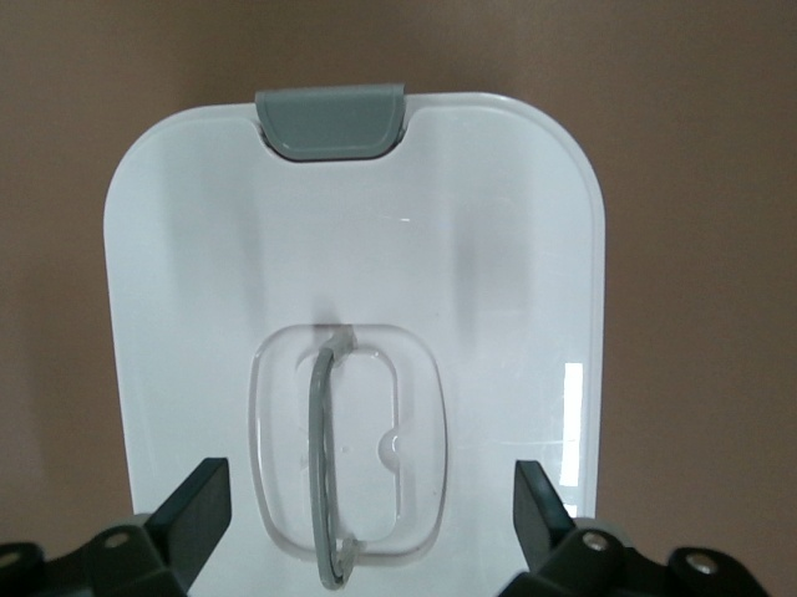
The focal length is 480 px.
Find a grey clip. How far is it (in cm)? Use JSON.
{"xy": [321, 123], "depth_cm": 20.4}
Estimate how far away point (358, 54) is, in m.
0.343
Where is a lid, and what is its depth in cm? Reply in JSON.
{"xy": [366, 323], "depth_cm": 22.5}
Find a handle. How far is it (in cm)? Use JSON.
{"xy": [336, 565], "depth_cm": 21.7}
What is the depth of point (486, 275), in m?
0.216
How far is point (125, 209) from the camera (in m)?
0.222
